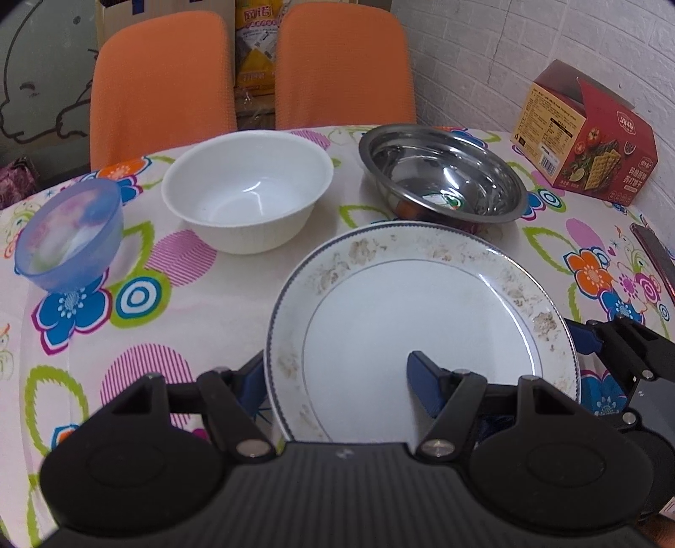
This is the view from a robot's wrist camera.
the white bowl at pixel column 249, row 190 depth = 229 millimeters
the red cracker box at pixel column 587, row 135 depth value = 266 millimeters
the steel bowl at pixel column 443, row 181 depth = 261 millimeters
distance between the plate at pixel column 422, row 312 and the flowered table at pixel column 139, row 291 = 183 millimeters
